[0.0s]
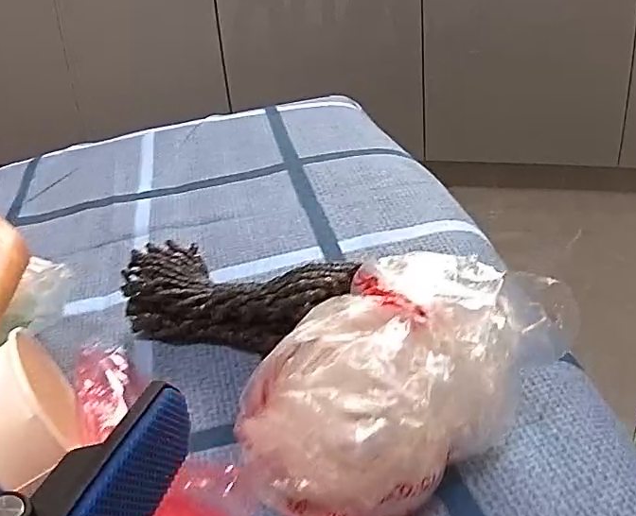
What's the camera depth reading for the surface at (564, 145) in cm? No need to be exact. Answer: 114
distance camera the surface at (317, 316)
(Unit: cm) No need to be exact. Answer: 18
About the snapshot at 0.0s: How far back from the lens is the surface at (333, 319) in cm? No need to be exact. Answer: 18
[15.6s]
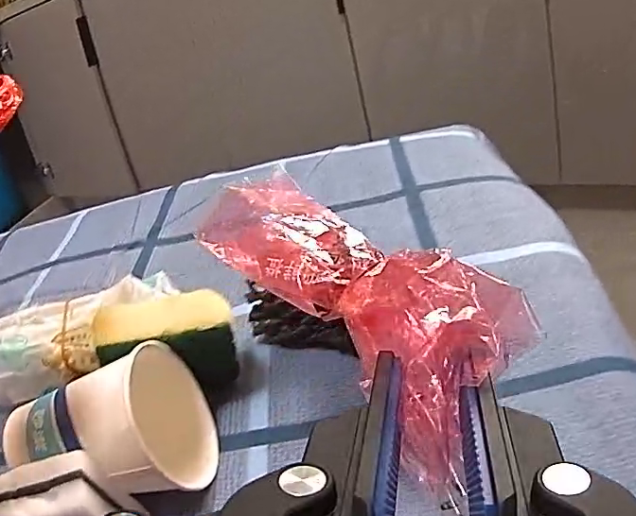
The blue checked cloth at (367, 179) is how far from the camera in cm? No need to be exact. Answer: 46
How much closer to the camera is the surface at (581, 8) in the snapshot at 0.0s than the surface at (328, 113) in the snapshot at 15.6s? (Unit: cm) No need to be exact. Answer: 38
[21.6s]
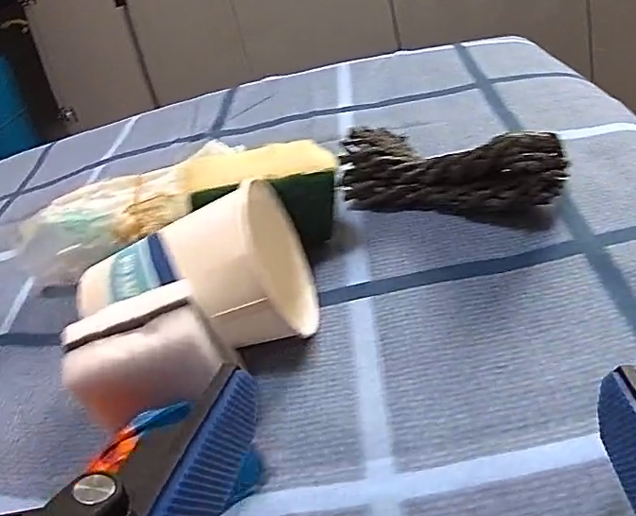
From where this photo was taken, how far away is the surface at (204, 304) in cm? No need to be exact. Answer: 21
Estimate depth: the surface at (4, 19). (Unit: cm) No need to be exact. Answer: 174
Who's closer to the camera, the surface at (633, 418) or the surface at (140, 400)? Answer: surface at (633, 418)
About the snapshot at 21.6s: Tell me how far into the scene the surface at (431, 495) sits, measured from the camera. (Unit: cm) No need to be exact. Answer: 17
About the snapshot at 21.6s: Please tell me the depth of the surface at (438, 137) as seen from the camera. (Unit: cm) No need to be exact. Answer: 36
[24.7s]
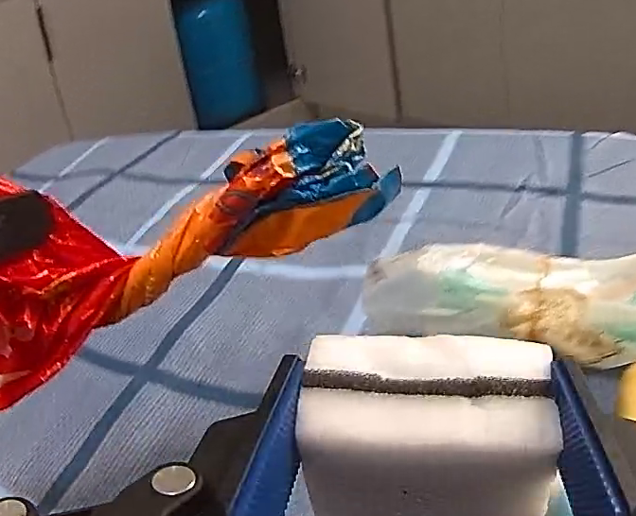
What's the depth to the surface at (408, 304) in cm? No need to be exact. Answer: 26
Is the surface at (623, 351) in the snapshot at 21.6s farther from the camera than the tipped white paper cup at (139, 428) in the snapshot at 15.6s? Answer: nope
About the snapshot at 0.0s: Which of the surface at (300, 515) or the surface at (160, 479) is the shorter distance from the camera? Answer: surface at (160, 479)
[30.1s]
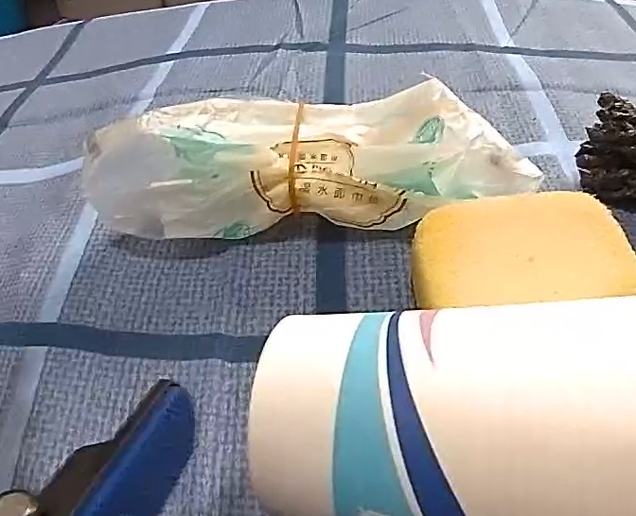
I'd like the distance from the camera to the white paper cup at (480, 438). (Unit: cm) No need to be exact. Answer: 10
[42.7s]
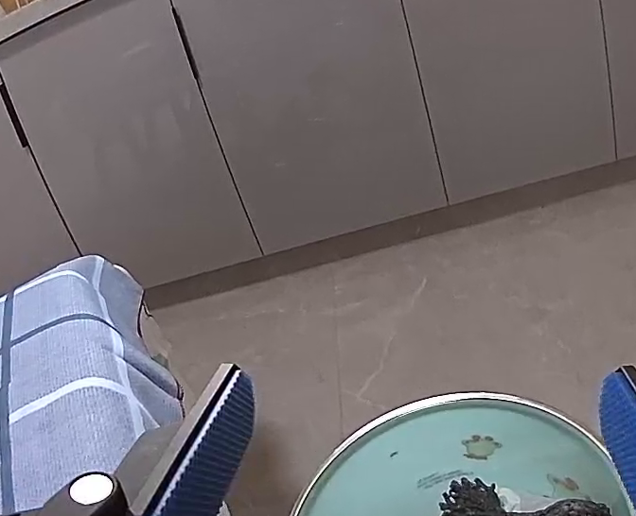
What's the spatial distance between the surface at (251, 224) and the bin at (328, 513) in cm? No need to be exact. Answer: 95
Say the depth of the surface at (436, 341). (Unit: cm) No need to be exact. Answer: 103
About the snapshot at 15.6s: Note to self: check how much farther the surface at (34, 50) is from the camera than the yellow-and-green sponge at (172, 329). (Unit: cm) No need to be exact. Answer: 137
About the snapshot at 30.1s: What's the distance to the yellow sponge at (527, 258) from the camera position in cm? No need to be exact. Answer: 16
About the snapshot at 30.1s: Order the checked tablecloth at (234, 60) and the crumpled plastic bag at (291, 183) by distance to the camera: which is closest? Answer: crumpled plastic bag
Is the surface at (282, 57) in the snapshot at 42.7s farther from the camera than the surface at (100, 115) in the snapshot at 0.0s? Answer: nope
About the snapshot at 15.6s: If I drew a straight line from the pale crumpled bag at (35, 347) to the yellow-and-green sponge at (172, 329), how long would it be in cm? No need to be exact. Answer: 11
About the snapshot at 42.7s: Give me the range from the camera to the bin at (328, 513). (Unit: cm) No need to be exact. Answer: 37
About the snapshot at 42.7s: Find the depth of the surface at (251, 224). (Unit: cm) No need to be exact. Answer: 127
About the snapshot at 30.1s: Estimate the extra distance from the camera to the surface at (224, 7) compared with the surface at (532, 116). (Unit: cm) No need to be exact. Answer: 13
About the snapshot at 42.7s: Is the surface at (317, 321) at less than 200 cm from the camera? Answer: yep
